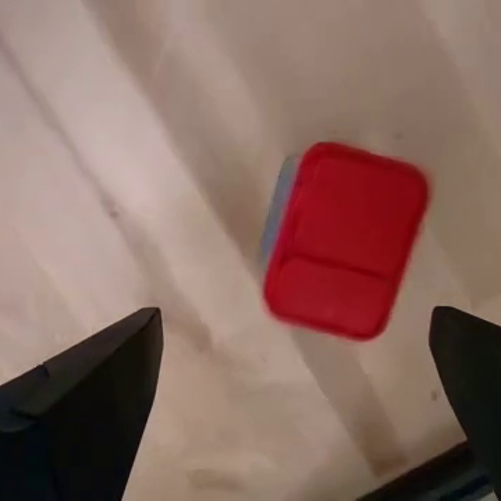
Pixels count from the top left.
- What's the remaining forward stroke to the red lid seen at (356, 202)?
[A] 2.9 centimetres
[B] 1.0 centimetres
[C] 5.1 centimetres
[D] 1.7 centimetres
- C
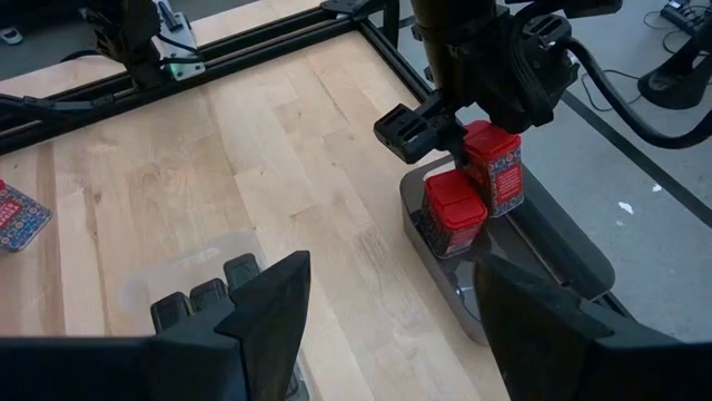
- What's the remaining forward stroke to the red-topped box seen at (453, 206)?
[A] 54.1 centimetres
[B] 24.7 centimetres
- B
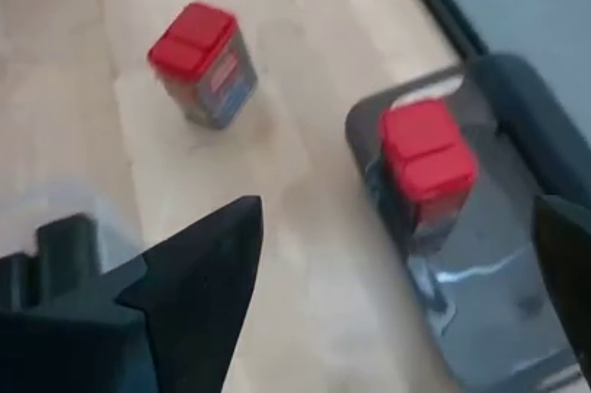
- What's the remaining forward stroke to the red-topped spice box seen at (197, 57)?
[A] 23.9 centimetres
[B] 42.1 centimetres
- A
